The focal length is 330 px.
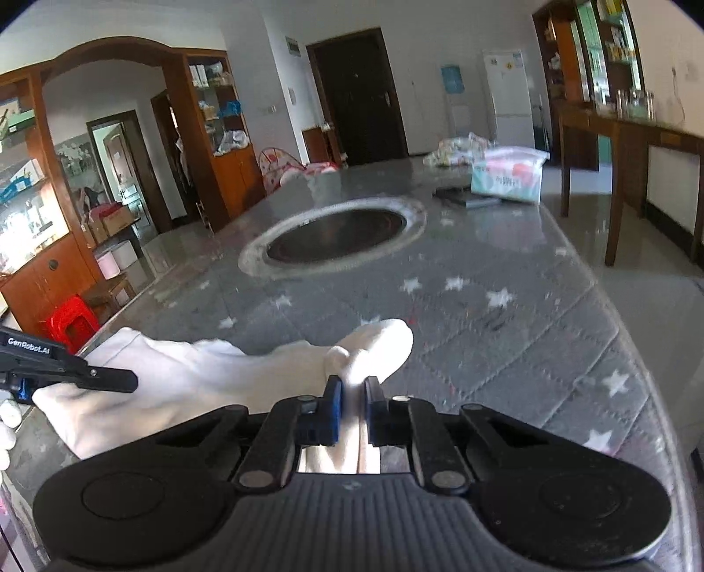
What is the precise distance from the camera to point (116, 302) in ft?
5.362

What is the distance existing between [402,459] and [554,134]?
14.287 feet

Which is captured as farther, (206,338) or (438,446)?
(206,338)

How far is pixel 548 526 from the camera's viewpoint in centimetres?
3.7

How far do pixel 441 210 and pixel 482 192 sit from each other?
0.080 meters

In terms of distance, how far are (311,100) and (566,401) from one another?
14.834ft

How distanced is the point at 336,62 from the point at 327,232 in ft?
14.303

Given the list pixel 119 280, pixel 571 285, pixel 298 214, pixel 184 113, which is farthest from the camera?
pixel 184 113

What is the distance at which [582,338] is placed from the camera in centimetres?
21.1

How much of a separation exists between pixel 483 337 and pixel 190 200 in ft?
15.108

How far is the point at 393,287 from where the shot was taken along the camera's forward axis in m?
0.338

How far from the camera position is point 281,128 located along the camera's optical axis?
3.357m

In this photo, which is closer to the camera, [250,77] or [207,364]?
[207,364]

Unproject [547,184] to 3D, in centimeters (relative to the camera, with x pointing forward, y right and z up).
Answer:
(251.5, 183.3, 112.4)

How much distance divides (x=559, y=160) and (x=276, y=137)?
341.0cm

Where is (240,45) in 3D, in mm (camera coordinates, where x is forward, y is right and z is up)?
(2795, -1320, 3073)

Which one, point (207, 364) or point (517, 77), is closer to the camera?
point (207, 364)

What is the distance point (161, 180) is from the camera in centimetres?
396.4

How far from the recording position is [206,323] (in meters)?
0.363

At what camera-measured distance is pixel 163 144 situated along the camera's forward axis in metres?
3.640

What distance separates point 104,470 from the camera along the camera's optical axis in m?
0.046

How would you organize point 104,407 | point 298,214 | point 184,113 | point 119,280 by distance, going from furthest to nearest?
point 184,113
point 119,280
point 298,214
point 104,407

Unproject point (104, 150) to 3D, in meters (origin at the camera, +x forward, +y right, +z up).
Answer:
(3.304, -3.585, 2.232)
